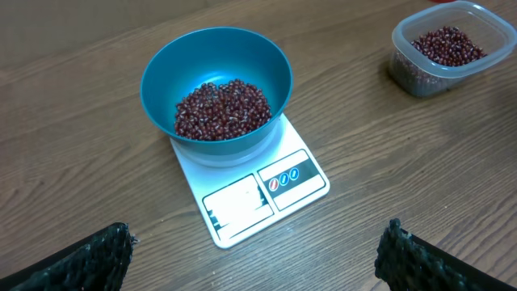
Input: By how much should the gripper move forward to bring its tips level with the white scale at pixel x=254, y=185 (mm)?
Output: It's 191 mm.
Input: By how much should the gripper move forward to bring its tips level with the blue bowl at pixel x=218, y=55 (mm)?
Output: It's 299 mm.
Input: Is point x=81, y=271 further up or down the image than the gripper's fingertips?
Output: Point x=81, y=271 is further down in the image.
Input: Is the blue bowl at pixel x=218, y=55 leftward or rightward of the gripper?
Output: Going by the photo, left.
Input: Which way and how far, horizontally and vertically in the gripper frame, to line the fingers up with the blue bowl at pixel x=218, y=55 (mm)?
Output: It's 55 mm left and 27 mm up.
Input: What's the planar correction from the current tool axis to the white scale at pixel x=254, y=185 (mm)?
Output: Go 6 mm left and 109 mm down.
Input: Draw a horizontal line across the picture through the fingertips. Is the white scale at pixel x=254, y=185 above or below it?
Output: In the picture, the white scale at pixel x=254, y=185 is above the fingertips.
